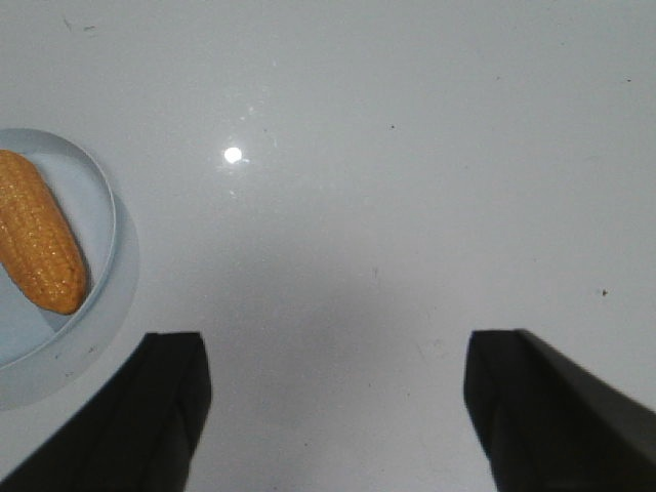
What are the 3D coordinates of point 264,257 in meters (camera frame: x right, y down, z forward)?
(-0.042, 0.017, 0.358)

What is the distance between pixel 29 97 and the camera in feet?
1.372

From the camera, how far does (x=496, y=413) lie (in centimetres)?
9.1

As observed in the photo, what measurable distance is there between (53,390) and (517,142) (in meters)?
0.367

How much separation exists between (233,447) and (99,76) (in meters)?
0.312

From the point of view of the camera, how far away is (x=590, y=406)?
7.8 cm

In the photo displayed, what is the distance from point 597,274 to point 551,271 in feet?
0.096

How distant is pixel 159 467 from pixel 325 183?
1.010 feet

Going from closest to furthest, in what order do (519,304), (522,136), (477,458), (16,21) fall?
(477,458) → (519,304) → (522,136) → (16,21)

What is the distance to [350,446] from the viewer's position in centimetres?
31.3

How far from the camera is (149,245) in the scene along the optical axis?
0.367m

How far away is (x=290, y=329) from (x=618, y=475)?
0.919 ft

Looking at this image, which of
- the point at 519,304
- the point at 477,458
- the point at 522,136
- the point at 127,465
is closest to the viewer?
the point at 127,465

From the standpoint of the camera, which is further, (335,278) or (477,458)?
(335,278)

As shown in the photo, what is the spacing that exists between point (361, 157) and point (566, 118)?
158 mm

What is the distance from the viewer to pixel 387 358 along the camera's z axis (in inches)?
12.98

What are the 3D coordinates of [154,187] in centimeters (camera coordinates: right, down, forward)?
(-12.9, -3.6, 38.3)

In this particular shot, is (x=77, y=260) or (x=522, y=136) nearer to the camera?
(x=77, y=260)

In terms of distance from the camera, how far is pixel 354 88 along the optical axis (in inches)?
15.93

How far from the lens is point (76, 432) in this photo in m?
0.077

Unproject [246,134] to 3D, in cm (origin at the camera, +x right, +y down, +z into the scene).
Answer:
(-6.1, -7.8, 39.5)

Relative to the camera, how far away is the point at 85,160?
15.19 inches

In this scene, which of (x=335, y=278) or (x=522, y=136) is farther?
(x=522, y=136)
